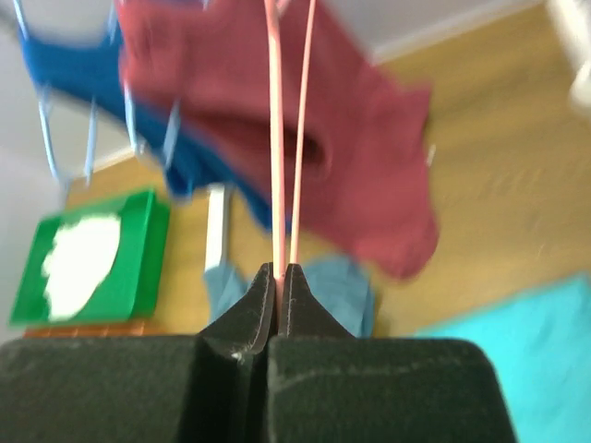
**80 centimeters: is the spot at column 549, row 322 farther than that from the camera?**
No

